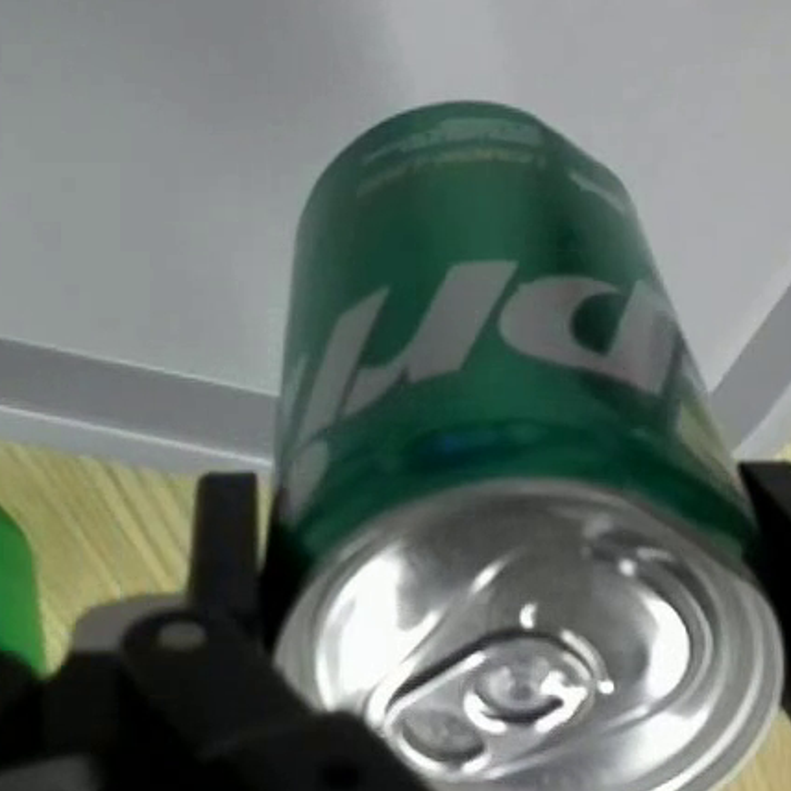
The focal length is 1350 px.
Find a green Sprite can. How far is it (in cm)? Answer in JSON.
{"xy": [529, 620], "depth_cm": 14.3}
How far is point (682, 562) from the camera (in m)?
0.139
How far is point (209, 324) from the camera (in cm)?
33.9
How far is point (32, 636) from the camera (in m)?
0.342
